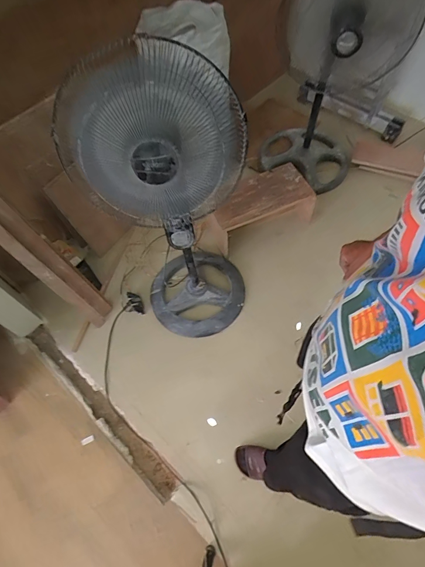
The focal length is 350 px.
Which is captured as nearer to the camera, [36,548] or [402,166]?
[36,548]

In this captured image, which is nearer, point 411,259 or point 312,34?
point 411,259

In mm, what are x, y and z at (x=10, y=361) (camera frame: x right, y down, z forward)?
(-912, 350, 1562)

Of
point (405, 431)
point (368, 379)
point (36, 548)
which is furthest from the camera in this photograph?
point (36, 548)

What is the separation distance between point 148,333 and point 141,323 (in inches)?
2.13

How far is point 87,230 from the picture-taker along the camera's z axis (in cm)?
154.8

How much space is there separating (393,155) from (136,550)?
6.694ft

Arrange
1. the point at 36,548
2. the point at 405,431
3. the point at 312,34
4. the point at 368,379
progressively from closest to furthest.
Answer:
the point at 405,431
the point at 368,379
the point at 36,548
the point at 312,34

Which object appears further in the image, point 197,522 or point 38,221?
point 38,221

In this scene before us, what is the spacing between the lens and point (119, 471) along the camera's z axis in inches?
49.12

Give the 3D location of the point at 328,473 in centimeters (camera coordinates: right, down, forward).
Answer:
(16.5, 27.0, 49.1)

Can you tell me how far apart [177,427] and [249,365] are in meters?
0.375

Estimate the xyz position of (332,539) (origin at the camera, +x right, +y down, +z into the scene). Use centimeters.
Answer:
(39.7, 84.9, 114.4)

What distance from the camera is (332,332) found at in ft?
1.327

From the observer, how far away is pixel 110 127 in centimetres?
69.5

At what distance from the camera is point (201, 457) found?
1.256 meters

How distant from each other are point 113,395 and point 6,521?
512mm

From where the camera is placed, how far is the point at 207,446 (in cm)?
127.9

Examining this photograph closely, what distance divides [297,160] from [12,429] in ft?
5.600

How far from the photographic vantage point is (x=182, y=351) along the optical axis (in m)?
1.502

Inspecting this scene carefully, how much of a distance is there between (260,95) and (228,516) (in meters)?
1.991

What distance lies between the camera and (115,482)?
48.38 inches

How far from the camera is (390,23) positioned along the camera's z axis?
1194 millimetres
